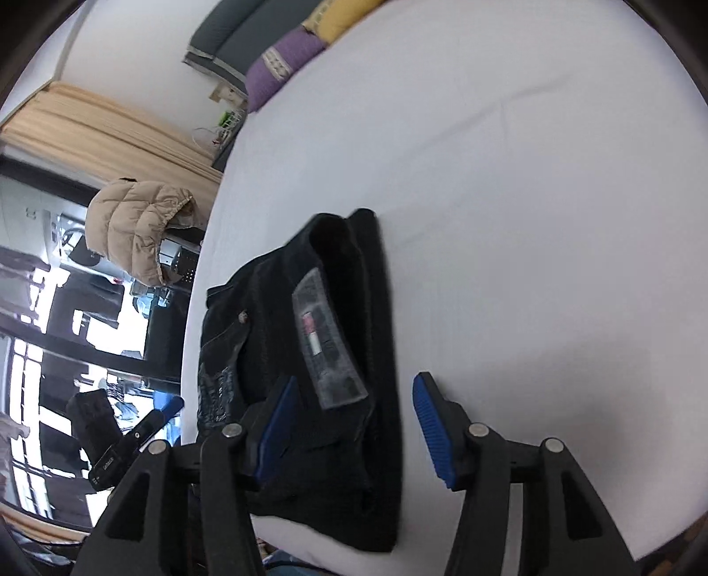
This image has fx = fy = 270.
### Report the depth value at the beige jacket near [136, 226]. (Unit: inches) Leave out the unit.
39.0

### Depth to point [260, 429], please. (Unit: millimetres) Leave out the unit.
80

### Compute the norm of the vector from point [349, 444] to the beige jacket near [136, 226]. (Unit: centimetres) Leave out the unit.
147.1

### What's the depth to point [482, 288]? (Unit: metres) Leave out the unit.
0.151

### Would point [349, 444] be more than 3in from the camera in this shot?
yes

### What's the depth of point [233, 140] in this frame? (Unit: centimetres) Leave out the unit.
148.1

